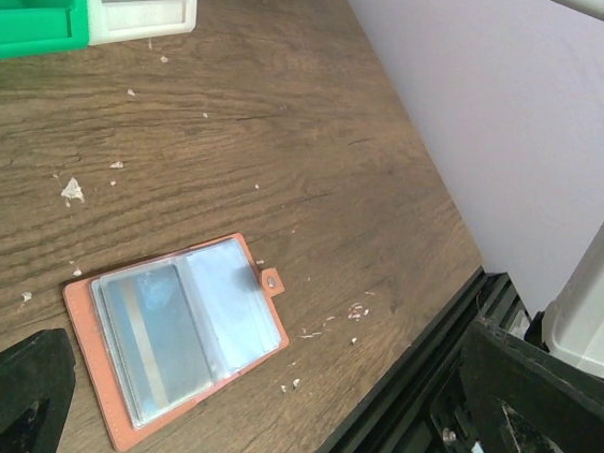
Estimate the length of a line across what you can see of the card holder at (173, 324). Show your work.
Real span ~ 10.1 cm
Opposite edges: (162, 258), (208, 395)
Span in the image = sqrt((208 - 162)**2 + (395 - 258)**2) = 145 px
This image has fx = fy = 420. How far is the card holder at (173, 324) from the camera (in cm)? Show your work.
Distance from the camera = focal length * real span / span in the image = 420 * 10.1 / 145 = 29.3 cm
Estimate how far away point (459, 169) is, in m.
0.750
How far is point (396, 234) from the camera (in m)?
0.551
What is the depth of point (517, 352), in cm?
7.6
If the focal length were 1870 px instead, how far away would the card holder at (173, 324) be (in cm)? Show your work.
Distance from the camera = focal length * real span / span in the image = 1870 * 10.1 / 145 = 130.3 cm
